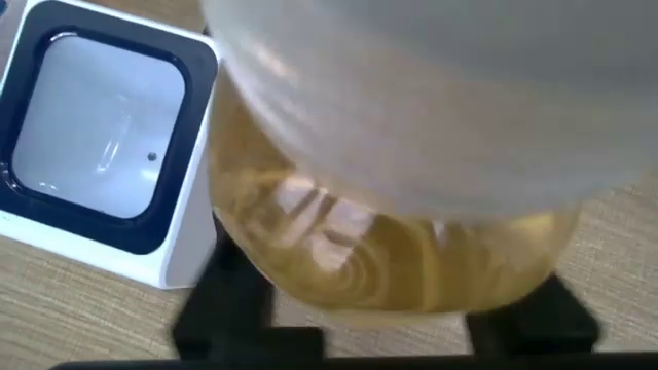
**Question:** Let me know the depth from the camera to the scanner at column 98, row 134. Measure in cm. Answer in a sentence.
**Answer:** Relative to the camera, the scanner at column 98, row 134 sits at a depth of 13.3 cm.

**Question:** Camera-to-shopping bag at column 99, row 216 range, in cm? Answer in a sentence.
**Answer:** This photo doesn't show any shopping bag.

